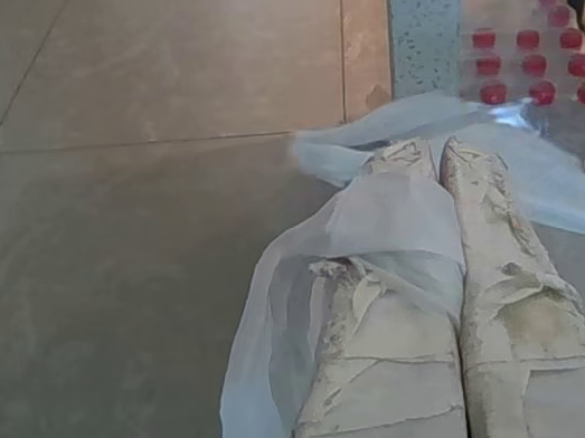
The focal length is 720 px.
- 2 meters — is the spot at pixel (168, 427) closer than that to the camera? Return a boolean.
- True
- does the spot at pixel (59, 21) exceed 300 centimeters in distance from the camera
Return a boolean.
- False
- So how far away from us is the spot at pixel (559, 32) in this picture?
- Estimated at 99 centimeters.
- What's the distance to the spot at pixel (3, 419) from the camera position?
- Depth: 90 centimeters.
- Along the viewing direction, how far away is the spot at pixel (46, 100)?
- Somewhere near 138 centimeters.
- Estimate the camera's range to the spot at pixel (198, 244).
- The camera is 107 centimeters from the spot at pixel (198, 244).
